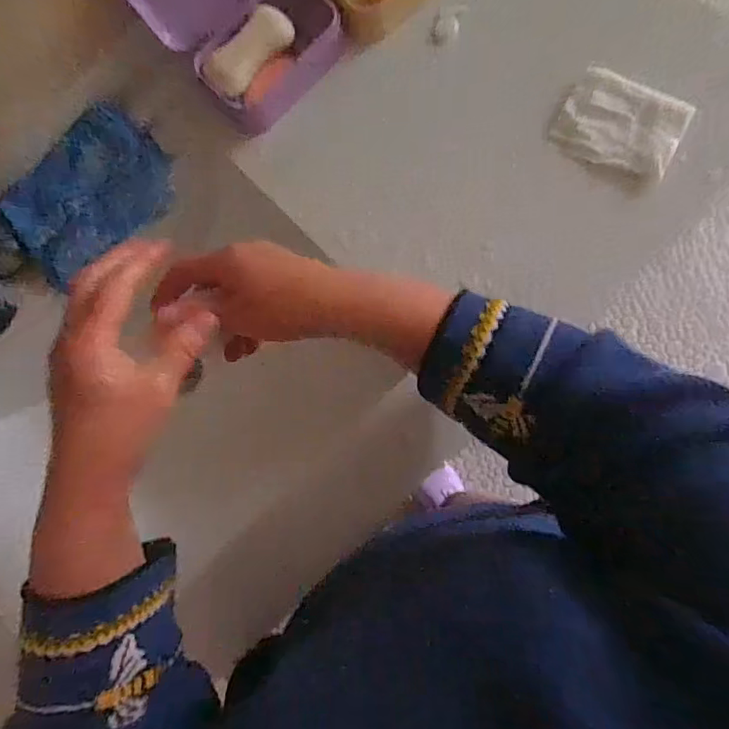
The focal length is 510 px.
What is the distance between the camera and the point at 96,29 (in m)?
0.441

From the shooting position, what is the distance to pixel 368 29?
453 mm

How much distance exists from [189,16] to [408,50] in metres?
0.204

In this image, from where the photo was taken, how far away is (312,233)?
0.455 meters

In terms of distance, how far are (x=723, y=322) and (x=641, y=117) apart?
0.970m

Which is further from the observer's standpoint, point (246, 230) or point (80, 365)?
point (246, 230)

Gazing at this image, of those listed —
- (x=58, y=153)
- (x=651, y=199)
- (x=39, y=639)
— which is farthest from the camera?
(x=58, y=153)

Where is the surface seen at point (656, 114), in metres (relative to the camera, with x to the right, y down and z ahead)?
(0.239, -0.207, 0.422)

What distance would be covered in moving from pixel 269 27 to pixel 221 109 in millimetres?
87

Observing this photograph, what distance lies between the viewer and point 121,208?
480mm

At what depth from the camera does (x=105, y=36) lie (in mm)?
445

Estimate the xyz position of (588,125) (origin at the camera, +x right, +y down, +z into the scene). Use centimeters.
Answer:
(18.9, -20.5, 43.3)

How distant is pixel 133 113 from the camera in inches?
18.67

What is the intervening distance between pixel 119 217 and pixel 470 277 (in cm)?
33.8

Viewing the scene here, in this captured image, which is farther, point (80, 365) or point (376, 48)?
point (376, 48)

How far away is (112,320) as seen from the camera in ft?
0.908

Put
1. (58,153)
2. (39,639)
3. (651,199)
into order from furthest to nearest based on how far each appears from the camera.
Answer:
(58,153), (651,199), (39,639)

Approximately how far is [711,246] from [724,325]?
18.8cm

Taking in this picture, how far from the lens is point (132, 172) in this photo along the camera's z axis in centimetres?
47.9

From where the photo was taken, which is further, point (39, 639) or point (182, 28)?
point (182, 28)

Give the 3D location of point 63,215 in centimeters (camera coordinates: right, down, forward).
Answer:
(-29.1, -14.5, 47.2)

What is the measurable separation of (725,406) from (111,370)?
1.026 feet

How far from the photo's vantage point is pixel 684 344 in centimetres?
120.9
